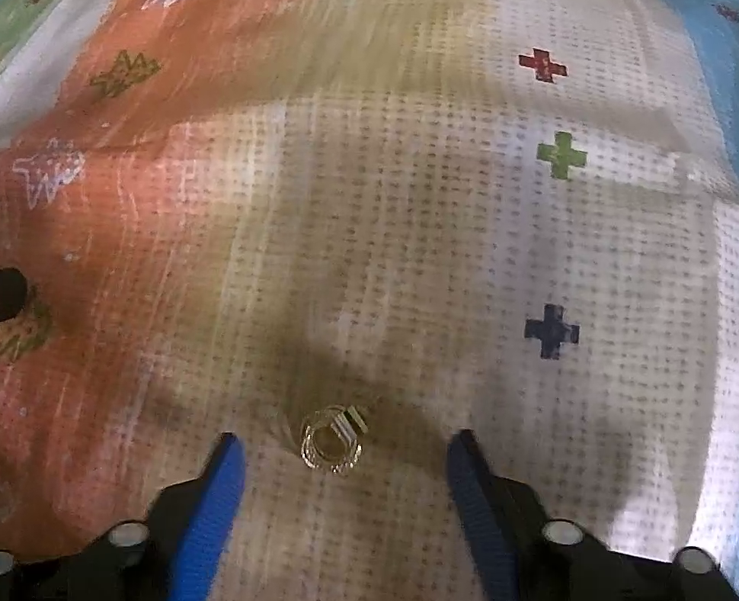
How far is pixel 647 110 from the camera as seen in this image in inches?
5.91

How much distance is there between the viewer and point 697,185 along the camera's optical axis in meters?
0.126

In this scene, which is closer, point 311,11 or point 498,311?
point 498,311

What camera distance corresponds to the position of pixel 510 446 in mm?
117

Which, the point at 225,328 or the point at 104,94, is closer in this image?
the point at 225,328

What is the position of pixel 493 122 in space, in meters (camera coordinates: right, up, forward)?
(0.040, 0.057, 0.139)

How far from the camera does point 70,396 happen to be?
0.133 metres

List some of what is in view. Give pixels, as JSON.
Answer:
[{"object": "ornate gold ring", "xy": [331, 440]}]

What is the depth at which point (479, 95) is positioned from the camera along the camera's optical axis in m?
0.149

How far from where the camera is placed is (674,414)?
110 mm

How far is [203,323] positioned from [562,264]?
0.361 feet

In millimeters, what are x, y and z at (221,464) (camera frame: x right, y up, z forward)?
(-34, -37, 99)

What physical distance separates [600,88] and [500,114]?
0.056 meters

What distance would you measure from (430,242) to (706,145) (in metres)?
0.125

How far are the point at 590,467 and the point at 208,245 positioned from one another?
134 millimetres

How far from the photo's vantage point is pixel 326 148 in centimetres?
14.6

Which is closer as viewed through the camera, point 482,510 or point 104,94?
point 482,510

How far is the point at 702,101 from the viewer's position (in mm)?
152
